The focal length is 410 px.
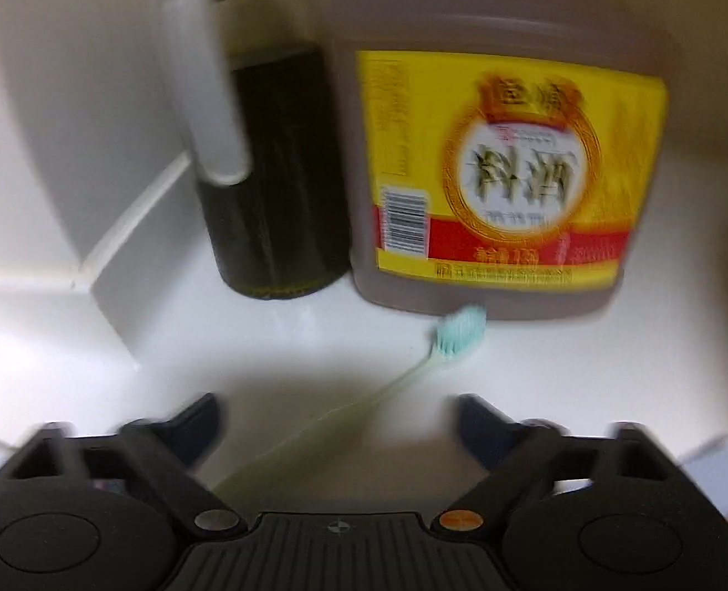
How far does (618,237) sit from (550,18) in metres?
0.093

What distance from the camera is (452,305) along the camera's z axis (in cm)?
18.4

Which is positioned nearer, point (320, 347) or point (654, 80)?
point (654, 80)

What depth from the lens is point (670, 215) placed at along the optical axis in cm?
24.3

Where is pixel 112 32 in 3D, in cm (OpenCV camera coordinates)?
(-12.0, -13.0, 14.5)

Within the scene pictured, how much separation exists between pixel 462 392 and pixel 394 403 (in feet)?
0.096

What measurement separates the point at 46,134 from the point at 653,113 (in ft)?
0.771

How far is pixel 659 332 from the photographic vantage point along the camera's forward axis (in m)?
0.185

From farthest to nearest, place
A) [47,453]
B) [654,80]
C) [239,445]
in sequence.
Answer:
[239,445] > [654,80] > [47,453]

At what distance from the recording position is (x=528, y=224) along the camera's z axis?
150 millimetres

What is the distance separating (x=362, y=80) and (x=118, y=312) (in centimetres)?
15.0

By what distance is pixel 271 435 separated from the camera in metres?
0.157

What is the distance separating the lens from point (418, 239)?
166 mm

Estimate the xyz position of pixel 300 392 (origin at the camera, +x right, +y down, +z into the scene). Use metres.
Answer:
(-0.027, 0.041, 0.172)

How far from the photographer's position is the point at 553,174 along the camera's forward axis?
135 millimetres

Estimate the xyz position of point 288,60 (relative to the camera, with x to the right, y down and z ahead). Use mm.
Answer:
(-28, -92, 142)

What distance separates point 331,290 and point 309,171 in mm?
69

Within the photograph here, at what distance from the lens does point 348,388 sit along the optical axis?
17.3cm

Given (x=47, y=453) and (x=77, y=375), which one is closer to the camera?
(x=47, y=453)

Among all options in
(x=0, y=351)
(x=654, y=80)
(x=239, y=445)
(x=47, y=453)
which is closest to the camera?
(x=47, y=453)

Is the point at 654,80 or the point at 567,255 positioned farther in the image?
the point at 567,255

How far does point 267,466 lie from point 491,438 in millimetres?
84

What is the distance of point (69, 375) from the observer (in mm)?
179
